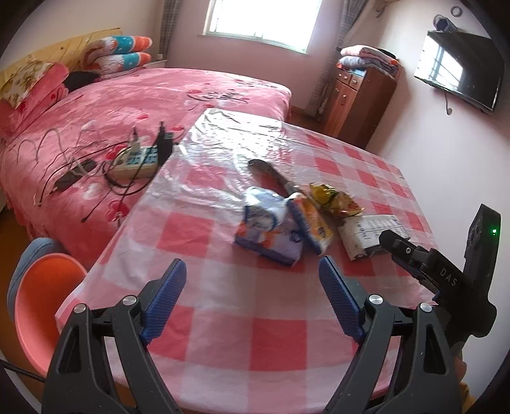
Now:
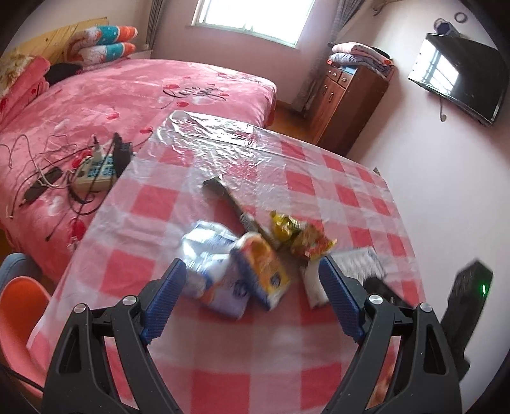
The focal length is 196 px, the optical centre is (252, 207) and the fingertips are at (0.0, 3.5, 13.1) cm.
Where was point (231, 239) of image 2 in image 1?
[282, 198]
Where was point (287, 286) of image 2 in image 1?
[331, 238]
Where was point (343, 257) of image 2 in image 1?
[372, 218]
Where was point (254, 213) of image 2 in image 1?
[294, 185]
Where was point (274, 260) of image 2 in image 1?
[318, 216]
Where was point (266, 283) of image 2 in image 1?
[315, 233]
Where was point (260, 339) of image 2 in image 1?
[313, 284]
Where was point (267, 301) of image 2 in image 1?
[319, 245]
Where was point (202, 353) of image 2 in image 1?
[261, 301]
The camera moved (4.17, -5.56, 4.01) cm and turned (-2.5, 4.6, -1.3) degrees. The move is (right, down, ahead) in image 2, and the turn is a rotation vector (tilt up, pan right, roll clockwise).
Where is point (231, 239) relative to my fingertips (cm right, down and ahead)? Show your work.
Same point in image 1: (282, 198)
Lens distortion: small
With the camera's turn undone = (282, 198) rotated by (2.5, -4.6, 1.3) degrees = (266, 190)
Parallax in y = 190 - 239 = -49 px
Pixels from centre = 190 - 207 = -17 px
Depth = (focal length × move down - pixels from centre × move ahead) / parallax = (196 × (-5.56) - (-17) × 4.01) / (-49) = (-1089.76 - (-68.17)) / (-49) = -1021.59 / (-49) = 20.8 cm
Right of the camera = (x - centre x) × depth / focal length = (231 - 252) × 20.8 / 196 = -2.2 cm
Down from the camera = (y - centre y) × depth / focal length = (239 - 207) × 20.8 / 196 = 3.4 cm
Offset = (right, down, depth) - fingertips = (-2.2, 3.4, 20.8) - (0.0, 3.5, 13.1) = (-2.2, -0.1, 7.7) cm
Would closing now pinch that exact spot? no
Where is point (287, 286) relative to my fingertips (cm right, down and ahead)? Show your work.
Same point in image 1: (331, 238)
Lens distortion: small
With the camera's turn undone = (331, 238) rotated by (2.5, -4.6, 1.3) degrees = (312, 230)
Parallax in y = 230 - 286 = -56 px
Pixels from centre = 230 - 207 = 23 px
Depth = (focal length × move down - pixels from centre × move ahead) / parallax = (196 × (-5.56) - 23 × 4.01) / (-56) = (-1089.76 - 92.23) / (-56) = -1181.99 / (-56) = 21.1 cm
Right of the camera ≈ 4.1 cm
Down from the camera ≈ 9.0 cm
Offset = (right, down, depth) - fingertips = (4.1, 9.0, 21.1) - (0.0, 3.5, 13.1) = (4.1, 5.5, 8.0) cm
Would closing now pinch that exact spot? no
